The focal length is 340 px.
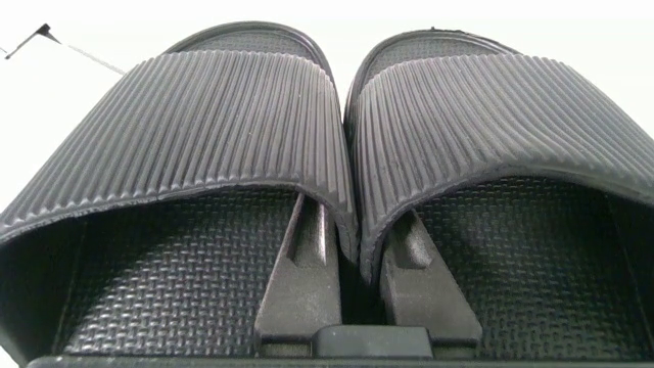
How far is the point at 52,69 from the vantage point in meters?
1.608

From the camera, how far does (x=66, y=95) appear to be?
5.067 ft

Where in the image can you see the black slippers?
[235,133]

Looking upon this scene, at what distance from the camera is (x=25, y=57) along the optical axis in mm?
1657

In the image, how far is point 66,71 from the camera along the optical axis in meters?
1.593

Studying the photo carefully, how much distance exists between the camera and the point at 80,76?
157.1 cm

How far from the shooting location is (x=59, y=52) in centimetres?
163.9

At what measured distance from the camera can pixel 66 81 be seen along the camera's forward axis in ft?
5.159

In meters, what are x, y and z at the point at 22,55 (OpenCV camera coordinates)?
(-1.512, -0.634, 1.663)

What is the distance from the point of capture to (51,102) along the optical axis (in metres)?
1.539

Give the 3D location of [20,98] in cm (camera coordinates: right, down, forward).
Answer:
(-141.4, -39.0, 154.3)
